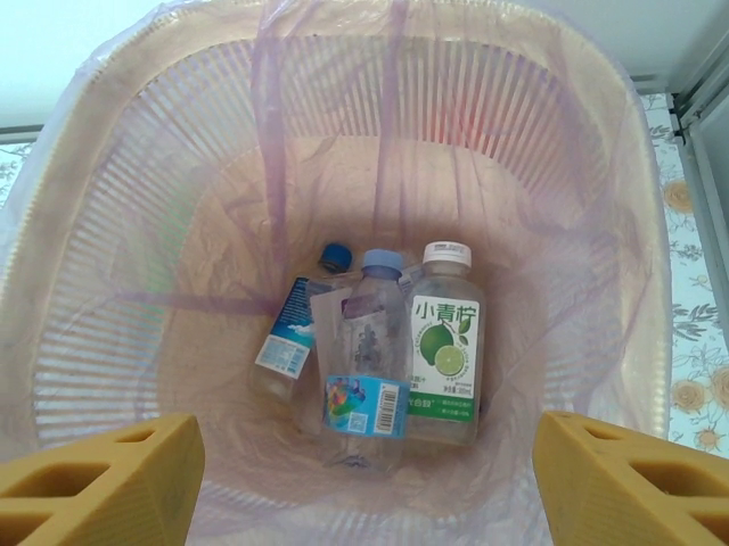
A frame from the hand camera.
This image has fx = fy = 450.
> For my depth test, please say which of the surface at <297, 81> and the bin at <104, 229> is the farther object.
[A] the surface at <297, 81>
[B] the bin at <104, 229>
[A] the surface at <297, 81>
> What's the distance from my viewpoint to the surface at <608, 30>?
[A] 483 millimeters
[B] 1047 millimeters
[A] 483 millimeters
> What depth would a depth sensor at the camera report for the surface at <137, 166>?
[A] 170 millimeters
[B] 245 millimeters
[B] 245 millimeters
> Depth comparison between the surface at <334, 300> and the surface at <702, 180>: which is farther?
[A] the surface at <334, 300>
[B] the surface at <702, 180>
[B] the surface at <702, 180>
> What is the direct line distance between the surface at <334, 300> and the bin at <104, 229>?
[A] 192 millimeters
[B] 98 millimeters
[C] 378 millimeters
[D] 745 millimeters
[A] 192 millimeters
